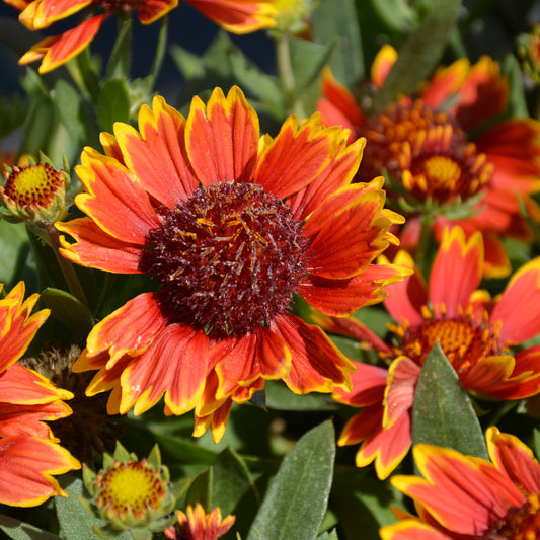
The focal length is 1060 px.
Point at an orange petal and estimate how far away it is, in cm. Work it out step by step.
Position in the image: (158, 153)
Edges: (142, 106), (176, 204)
Apparent span = √((176 − 142)² + (204 − 106)²) = 104 px
Real span ≈ 2.0 cm
Distance from the camera = focal length × real span ÷ apparent span = 1060 × 2.0 ÷ 104 = 20.4 cm
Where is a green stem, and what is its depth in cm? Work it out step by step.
Position in the image: (65, 263)
Edges: (46, 222), (87, 306)
Apparent span = √((87 − 46)² + (306 − 222)²) = 93 px
Real span ≈ 1.8 cm
Distance from the camera = focal length × real span ÷ apparent span = 1060 × 1.8 ÷ 93 = 20.5 cm
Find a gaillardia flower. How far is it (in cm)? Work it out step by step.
Position in the image: (224, 254)
Edges: (124, 412), (312, 118)
Apparent span = √((312 − 124)² + (412 − 118)²) = 349 px
Real span ≈ 6.7 cm
Distance from the camera = focal length × real span ÷ apparent span = 1060 × 6.7 ÷ 349 = 20.3 cm
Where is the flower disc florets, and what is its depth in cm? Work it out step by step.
Position in the image: (226, 257)
Edges: (161, 282), (301, 231)
Apparent span = √((301 − 161)² + (282 − 231)²) = 149 px
Real span ≈ 2.8 cm
Distance from the camera = focal length × real span ÷ apparent span = 1060 × 2.8 ÷ 149 = 19.9 cm
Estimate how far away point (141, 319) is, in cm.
19.9
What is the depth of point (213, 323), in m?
0.20
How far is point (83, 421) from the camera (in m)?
0.21
